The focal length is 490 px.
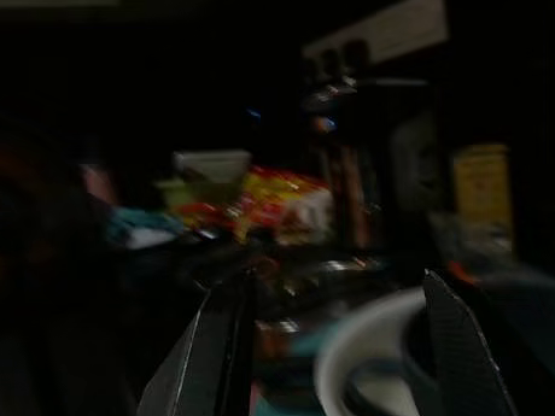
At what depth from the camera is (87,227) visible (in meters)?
0.893

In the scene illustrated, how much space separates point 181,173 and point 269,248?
39.3 centimetres

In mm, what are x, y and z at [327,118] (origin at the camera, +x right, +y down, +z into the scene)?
(64, -113, 616)

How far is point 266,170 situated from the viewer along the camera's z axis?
1039 mm

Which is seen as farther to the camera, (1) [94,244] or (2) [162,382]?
(1) [94,244]

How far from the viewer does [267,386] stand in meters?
0.245

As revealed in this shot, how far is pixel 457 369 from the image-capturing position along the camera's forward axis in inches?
3.31

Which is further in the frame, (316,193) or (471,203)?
(316,193)

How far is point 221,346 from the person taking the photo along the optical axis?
77 mm

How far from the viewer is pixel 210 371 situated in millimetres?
73

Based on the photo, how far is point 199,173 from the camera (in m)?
1.069

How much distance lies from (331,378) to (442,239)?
1.346 ft

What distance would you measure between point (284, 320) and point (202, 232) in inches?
26.27

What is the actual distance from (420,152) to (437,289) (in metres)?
0.524

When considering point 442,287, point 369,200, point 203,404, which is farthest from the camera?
point 369,200

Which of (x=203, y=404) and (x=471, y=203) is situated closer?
(x=203, y=404)

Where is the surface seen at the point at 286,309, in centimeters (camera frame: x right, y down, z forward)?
(0.8, 8.6, 41.6)

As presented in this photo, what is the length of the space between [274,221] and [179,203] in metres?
0.284

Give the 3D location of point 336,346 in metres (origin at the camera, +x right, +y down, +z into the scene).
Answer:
(0.030, 0.070, 0.244)

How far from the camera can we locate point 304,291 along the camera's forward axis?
44.7 centimetres

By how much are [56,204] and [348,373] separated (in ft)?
2.573

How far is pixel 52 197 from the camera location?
89.0 cm

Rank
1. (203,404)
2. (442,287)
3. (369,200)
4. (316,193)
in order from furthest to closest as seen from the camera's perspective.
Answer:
1. (316,193)
2. (369,200)
3. (442,287)
4. (203,404)
